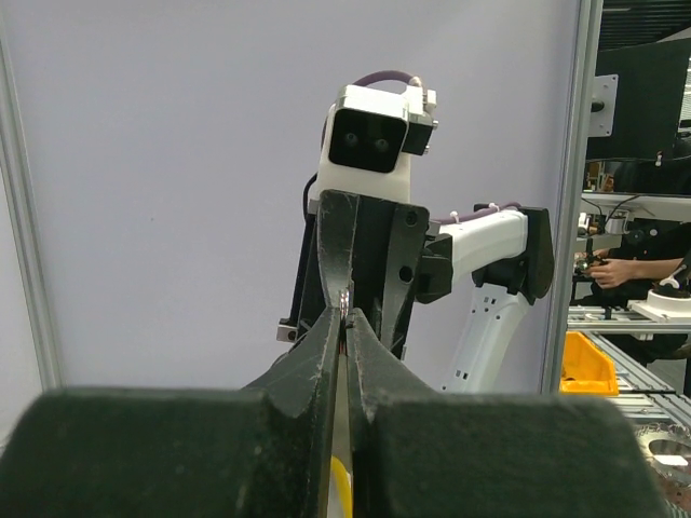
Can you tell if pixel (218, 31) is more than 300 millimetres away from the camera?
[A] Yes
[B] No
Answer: A
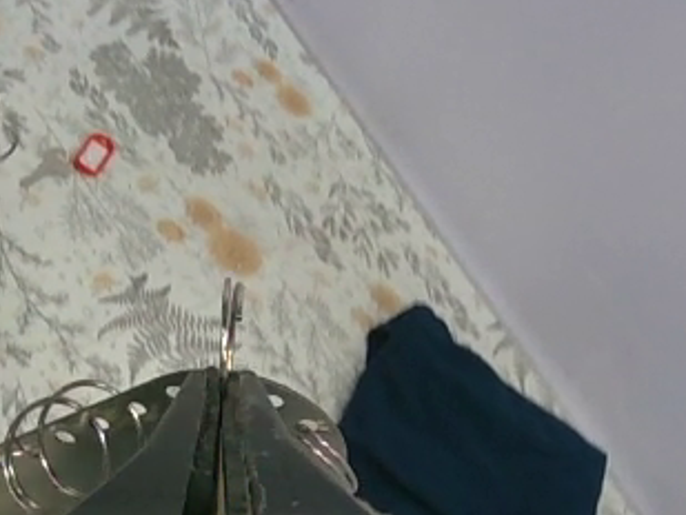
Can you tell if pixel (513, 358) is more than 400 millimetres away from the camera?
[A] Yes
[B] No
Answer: A
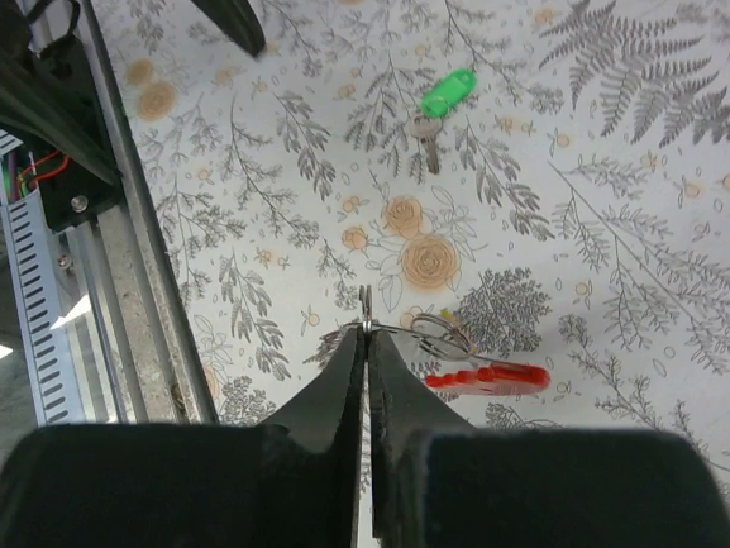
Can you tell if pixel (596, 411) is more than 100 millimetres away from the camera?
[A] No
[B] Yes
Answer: B
